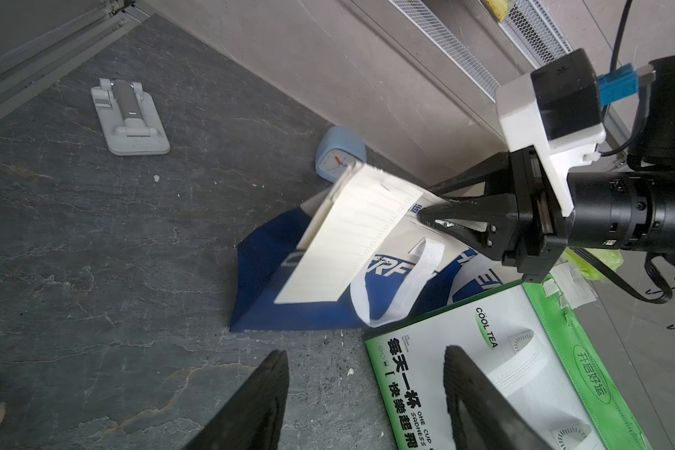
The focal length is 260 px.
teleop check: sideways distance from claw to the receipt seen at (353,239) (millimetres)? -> left 11 mm
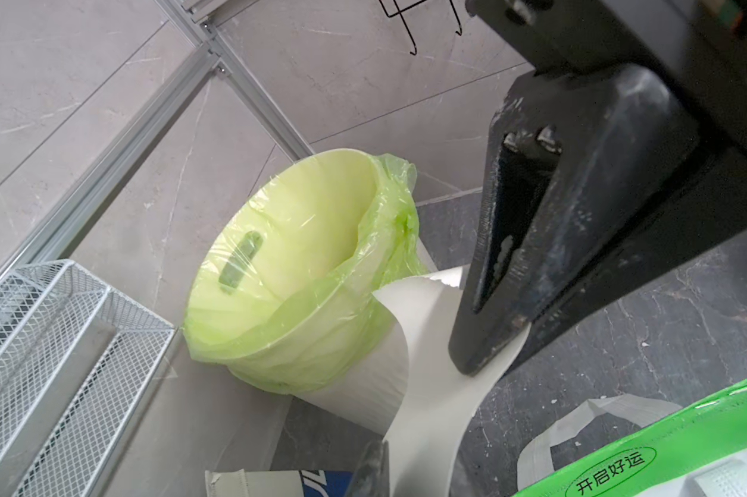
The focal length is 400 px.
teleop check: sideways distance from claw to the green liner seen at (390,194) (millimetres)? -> left 18 mm
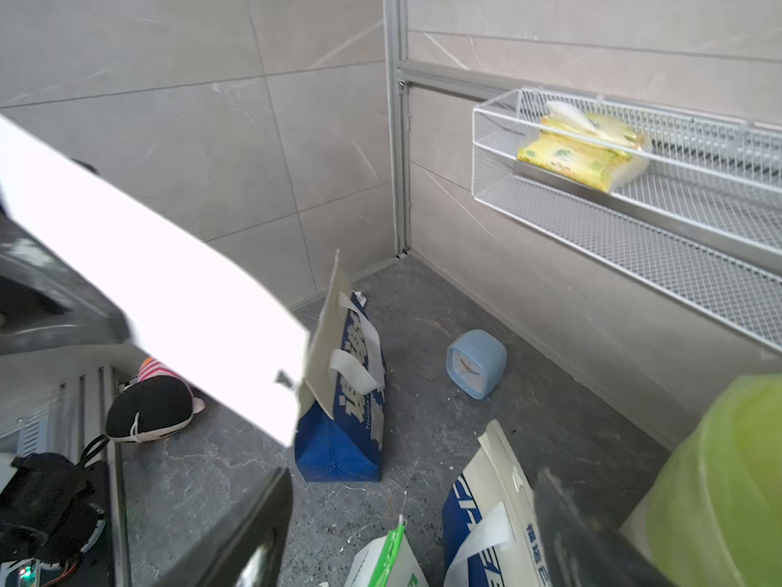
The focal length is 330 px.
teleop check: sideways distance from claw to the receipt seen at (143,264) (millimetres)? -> left 89 mm
